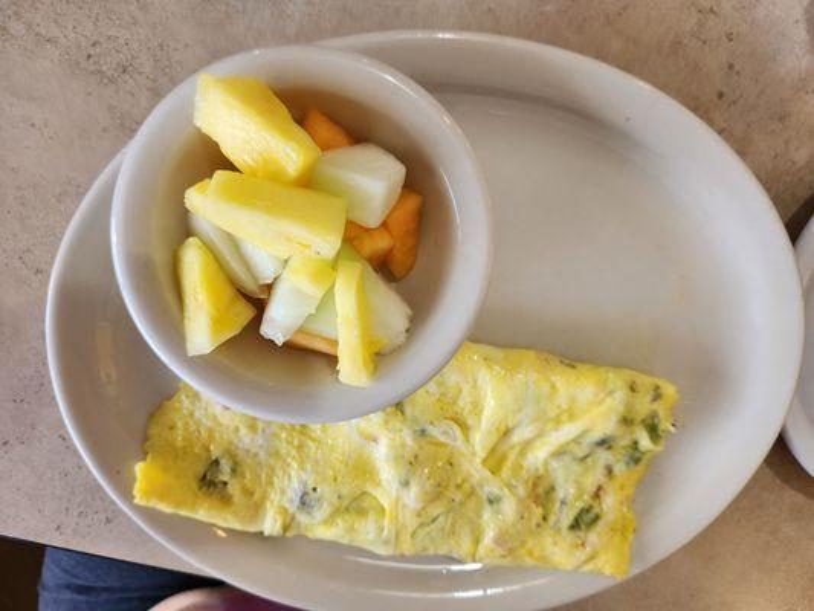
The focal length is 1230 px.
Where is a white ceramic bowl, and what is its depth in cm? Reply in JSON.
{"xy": [425, 287], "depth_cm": 42.5}
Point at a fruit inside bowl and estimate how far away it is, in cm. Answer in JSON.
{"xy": [295, 231], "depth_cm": 37.6}
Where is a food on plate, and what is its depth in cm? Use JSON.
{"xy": [431, 463], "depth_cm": 46.6}
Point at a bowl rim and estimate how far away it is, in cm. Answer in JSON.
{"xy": [355, 396], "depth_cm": 41.1}
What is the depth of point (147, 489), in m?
0.46
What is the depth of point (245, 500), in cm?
47.1
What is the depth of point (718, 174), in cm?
44.4
